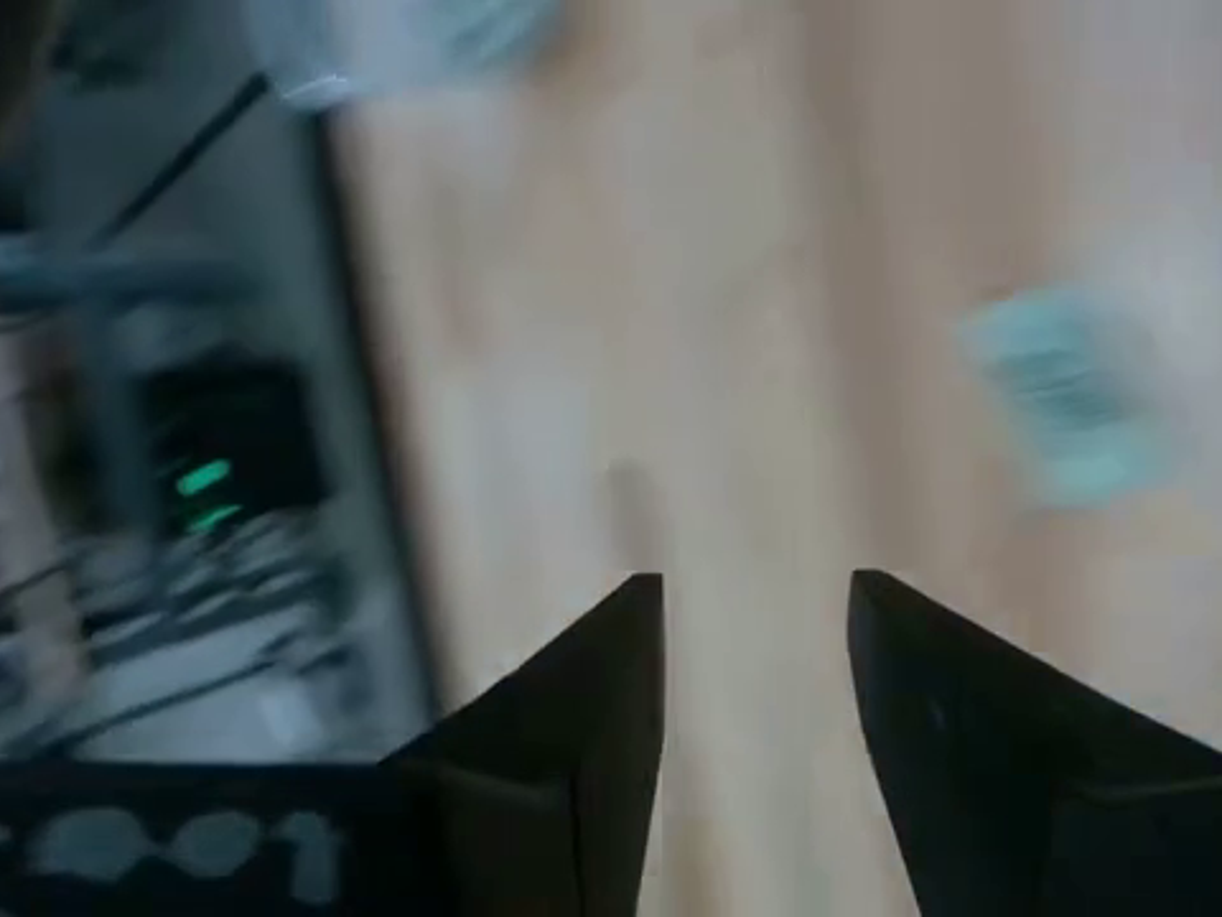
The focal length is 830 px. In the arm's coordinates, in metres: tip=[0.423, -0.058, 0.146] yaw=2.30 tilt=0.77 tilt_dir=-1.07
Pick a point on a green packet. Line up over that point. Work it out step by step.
Green packet: pixel (1085, 431)
Going straight down, the gripper lands at: (1120, 459)
Gap right in the image ≈ -0.009 m
Gap up in the image ≈ 0.007 m
Image right, in the arm's axes = (cos(yaw), sin(yaw)) = (cos(2.30), sin(2.30)) = (-0.666, 0.746)
Image up, in the arm's axes = (-sin(yaw), cos(yaw)) = (-0.746, -0.666)
Move = gap right · image right + gap up · image up = -0.009 · (-0.666, 0.746) + 0.007 · (-0.746, -0.666) = (0.001, -0.011) m
New position = tip + move = (0.423, -0.058) + (0.001, -0.011) = (0.424, -0.069) m
Length of the move = √(0.001² + (-0.011)²) = 0.011 m
Lined up to begin with (within 0.02 m)? 0.011 < 0.02, so yes
